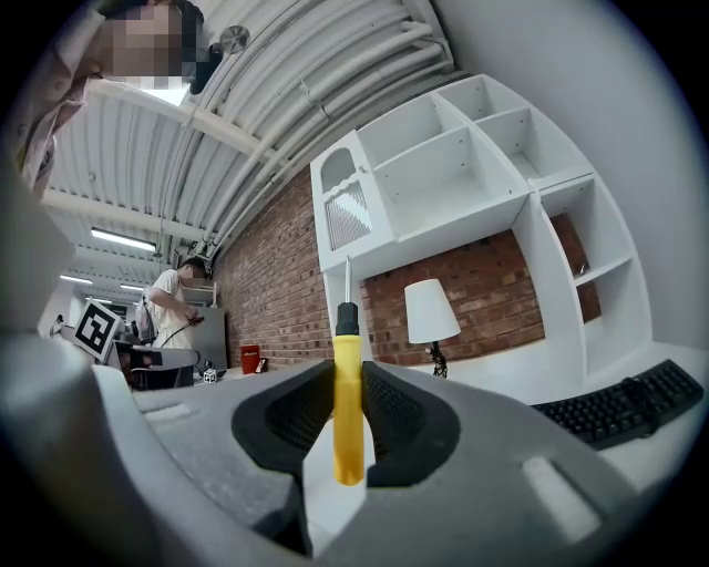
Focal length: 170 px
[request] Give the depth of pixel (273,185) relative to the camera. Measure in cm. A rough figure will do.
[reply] 156
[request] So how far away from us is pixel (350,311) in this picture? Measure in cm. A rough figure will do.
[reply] 12
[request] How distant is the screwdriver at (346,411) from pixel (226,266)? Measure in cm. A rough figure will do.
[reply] 301
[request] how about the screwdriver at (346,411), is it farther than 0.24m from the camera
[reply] nope
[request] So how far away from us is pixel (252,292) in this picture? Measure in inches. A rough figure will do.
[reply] 64
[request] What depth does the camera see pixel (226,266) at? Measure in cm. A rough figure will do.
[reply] 233
